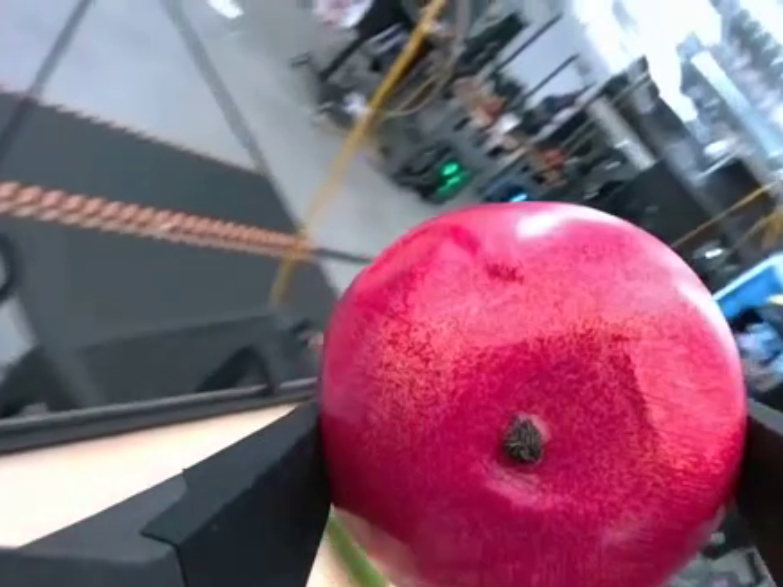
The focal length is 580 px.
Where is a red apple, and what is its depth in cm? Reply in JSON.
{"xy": [532, 395], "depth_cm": 8.4}
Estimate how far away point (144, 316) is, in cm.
175.4
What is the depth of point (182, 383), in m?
0.993
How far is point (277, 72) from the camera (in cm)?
396.6
